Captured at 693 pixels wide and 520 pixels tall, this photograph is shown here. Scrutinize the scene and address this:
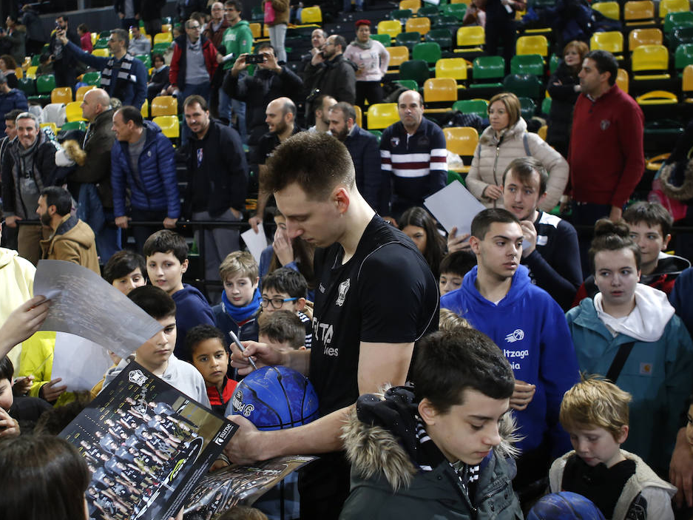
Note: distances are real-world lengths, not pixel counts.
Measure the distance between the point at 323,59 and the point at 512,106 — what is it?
313 centimetres

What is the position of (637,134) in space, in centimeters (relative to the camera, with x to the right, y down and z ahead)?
(199, -86, 527)

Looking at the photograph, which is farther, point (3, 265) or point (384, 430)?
point (3, 265)

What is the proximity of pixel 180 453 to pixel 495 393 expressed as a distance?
78 cm

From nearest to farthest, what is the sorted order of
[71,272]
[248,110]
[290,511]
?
[71,272], [290,511], [248,110]

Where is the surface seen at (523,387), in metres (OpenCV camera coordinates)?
(0.66, 0.48, 2.87)

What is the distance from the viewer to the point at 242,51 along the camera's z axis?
924 cm

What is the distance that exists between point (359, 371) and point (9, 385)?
1511mm

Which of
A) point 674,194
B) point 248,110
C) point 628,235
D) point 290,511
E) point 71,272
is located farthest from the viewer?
point 248,110

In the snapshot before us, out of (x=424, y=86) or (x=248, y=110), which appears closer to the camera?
(x=248, y=110)

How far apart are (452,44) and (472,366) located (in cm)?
1100

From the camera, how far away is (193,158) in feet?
21.8

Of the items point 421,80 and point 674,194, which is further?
point 421,80

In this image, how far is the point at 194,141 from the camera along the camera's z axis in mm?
6646

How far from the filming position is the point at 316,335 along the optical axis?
218 cm

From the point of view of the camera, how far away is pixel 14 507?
1428 mm

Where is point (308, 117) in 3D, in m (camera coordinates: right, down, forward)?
(-0.40, -1.49, 7.76)

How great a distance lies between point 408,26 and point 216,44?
3.89m

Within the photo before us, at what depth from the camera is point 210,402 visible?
3.64 meters

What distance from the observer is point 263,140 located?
6.82 metres

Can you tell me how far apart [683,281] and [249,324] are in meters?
2.26

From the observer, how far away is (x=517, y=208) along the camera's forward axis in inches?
163

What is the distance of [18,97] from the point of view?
31.4 feet
